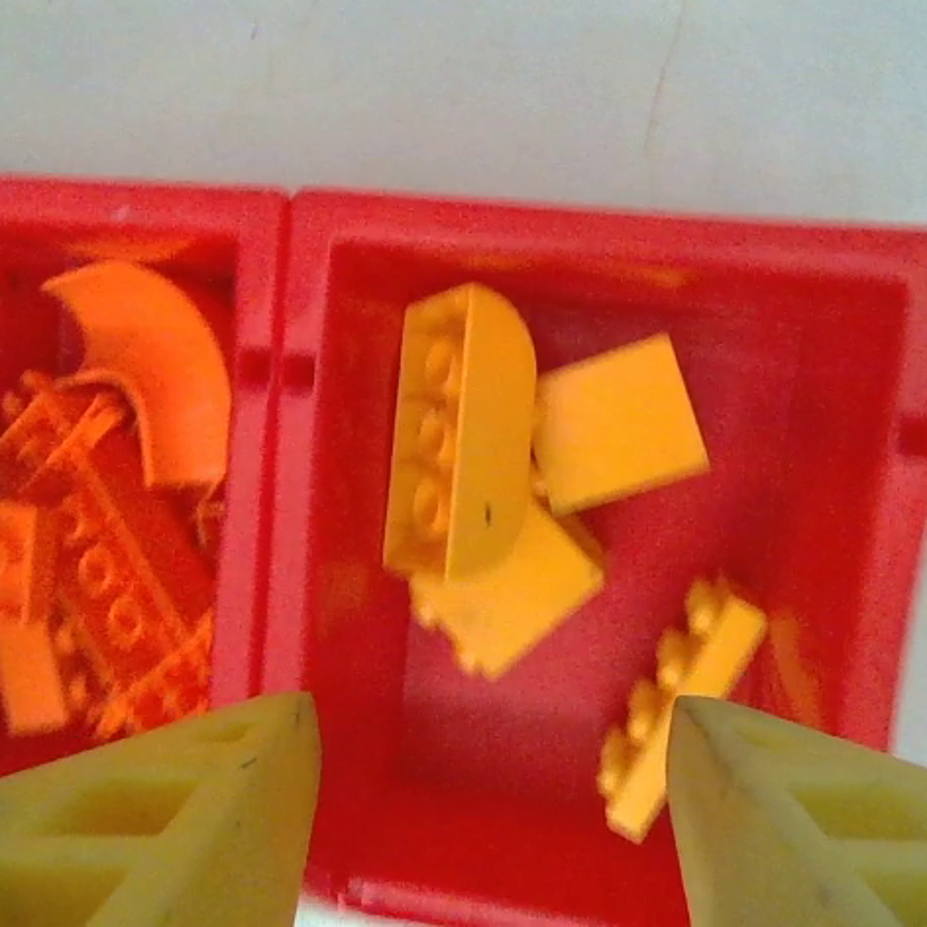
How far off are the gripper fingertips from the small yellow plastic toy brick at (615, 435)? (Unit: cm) 9.8 cm
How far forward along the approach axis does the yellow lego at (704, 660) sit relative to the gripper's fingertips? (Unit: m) 0.072 m
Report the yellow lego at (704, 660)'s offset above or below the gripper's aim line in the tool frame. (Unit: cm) 5.2 cm down
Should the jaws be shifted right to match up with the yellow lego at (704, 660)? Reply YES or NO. YES
